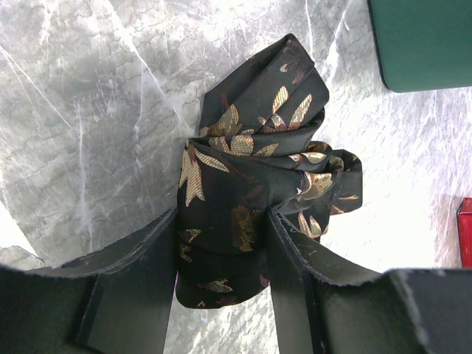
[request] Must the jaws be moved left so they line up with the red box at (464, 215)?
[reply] nope
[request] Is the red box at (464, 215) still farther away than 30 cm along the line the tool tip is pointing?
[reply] nope
